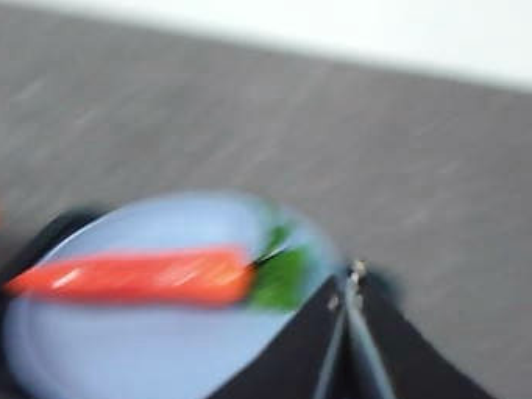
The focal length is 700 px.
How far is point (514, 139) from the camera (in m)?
0.697
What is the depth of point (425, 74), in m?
0.805
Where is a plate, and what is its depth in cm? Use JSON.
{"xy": [117, 365], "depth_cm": 42.3}
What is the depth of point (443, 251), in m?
0.547
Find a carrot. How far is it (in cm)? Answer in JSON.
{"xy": [139, 278], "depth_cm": 43.4}
